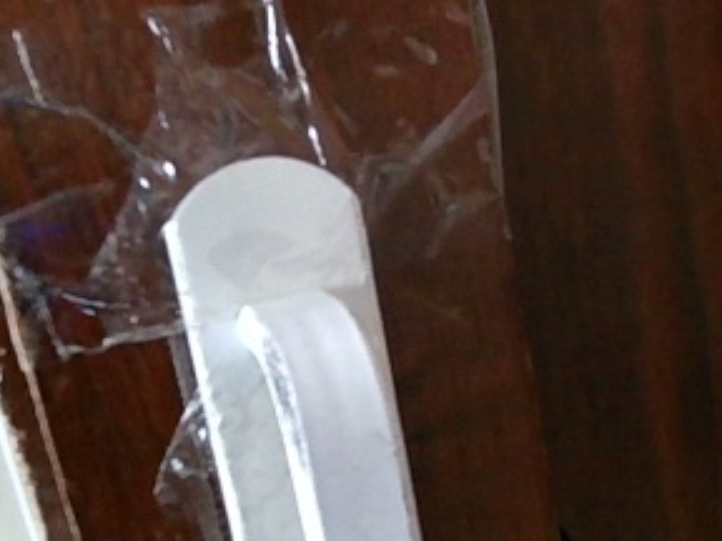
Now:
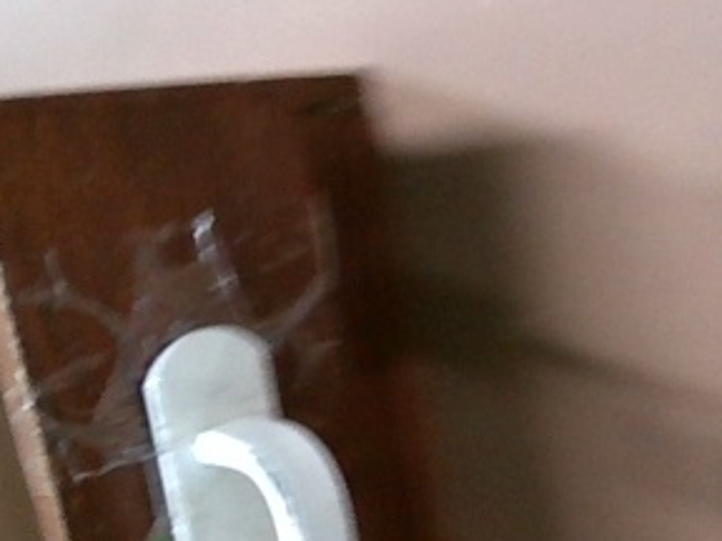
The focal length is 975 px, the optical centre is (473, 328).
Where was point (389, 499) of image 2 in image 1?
out of view
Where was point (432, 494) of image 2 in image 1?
out of view
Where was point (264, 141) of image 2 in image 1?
out of view
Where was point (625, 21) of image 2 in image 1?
out of view
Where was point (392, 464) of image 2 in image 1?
out of view
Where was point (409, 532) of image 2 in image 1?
out of view
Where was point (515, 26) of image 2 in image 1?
out of view
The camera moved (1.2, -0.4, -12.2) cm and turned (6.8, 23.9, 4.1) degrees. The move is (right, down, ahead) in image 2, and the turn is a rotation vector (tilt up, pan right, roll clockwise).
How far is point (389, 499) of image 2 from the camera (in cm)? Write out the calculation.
Same point in image 1: out of view, so can't triangulate
Depth by eye: about 41.9 cm
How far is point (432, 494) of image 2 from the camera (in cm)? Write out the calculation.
Same point in image 1: out of view, so can't triangulate
Depth by eye: about 44.1 cm
